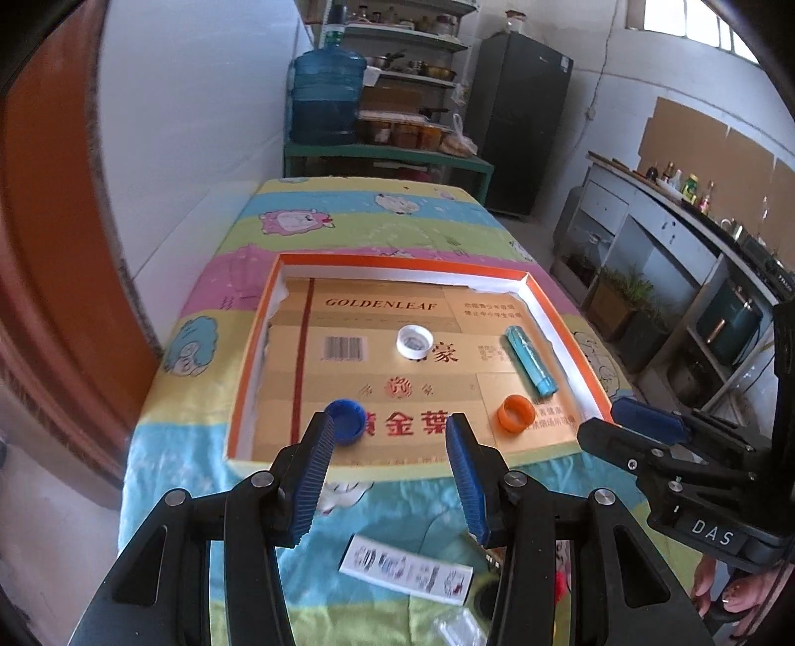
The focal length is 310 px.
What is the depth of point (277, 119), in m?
0.68
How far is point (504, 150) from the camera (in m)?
1.78
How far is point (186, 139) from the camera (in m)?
0.23
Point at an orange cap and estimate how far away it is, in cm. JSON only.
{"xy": [517, 413], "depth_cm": 23.3}
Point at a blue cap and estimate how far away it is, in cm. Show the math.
Pixel: (349, 416)
Edges: (340, 399), (355, 441)
Apparent size = √((355 - 340)² + (441 - 399)²) = 45 px
Physical size ≈ 3.1 cm
Depth = focal length · physical size / apparent size = 310 · 3.1 / 45 = 21.4 cm
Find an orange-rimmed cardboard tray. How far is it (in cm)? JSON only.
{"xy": [321, 342], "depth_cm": 25.6}
